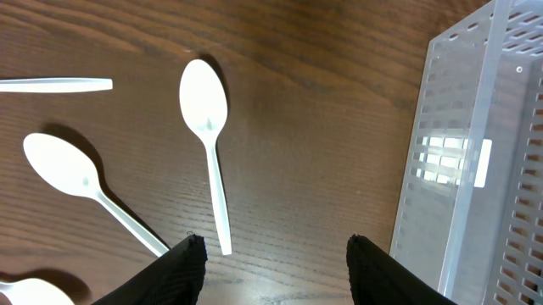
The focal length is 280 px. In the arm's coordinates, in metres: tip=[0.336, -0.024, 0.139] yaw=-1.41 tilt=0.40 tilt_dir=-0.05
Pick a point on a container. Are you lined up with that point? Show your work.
Container: at (493, 235)
Spot straight below the gripper: (257, 180)
Error right in the image ~ 0.228 m
Error up in the image ~ -0.054 m
Image right, in the arm's axes = (cos(yaw), sin(yaw)) = (cos(-1.41), sin(-1.41)) = (0.160, -0.987)
Image up, in the arm's axes = (-sin(yaw), cos(yaw)) = (0.987, 0.160)
Move = error right * image right + error up * image up = 0.228 * (0.160, -0.987) + (-0.054) * (0.987, 0.160) = (-0.017, -0.234) m
Goal = tip + move = (0.336, -0.024) + (-0.017, -0.234) = (0.319, -0.258) m
Length of the move = sqrt((-0.017)**2 + (-0.234)**2) = 0.235 m
Lined up (within 0.02 m)? 0.235 >= 0.02, so no
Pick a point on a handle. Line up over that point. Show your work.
Handle: at (215, 182)
Spot straight below the gripper: (257, 180)
Error right in the image ~ -0.036 m
Error up in the image ~ -0.002 m
Image right, in the arm's axes = (cos(yaw), sin(yaw)) = (cos(-1.41), sin(-1.41)) = (0.160, -0.987)
Image up, in the arm's axes = (-sin(yaw), cos(yaw)) = (0.987, 0.160)
Move = error right * image right + error up * image up = -0.036 * (0.160, -0.987) + (-0.002) * (0.987, 0.160) = (-0.008, 0.035) m
Goal = tip + move = (0.336, -0.024) + (-0.008, 0.035) = (0.328, 0.011) m
Length of the move = sqrt((-0.008)**2 + 0.035**2) = 0.036 m
Lined up already (within 0.02 m)? 0.036 >= 0.02, so no
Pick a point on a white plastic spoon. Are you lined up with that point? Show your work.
White plastic spoon: at (29, 291)
Spot straight below the gripper: (257, 180)
Error right in the image ~ -0.195 m
Error up in the image ~ -0.098 m
Image right, in the arm's axes = (cos(yaw), sin(yaw)) = (cos(-1.41), sin(-1.41)) = (0.160, -0.987)
Image up, in the arm's axes = (-sin(yaw), cos(yaw)) = (0.987, 0.160)
Move = error right * image right + error up * image up = -0.195 * (0.160, -0.987) + (-0.098) * (0.987, 0.160) = (-0.128, 0.177) m
Goal = tip + move = (0.336, -0.024) + (-0.128, 0.177) = (0.208, 0.153) m
Length of the move = sqrt((-0.128)**2 + 0.177**2) = 0.218 m
Lined up (within 0.02 m)? 0.218 >= 0.02, so no
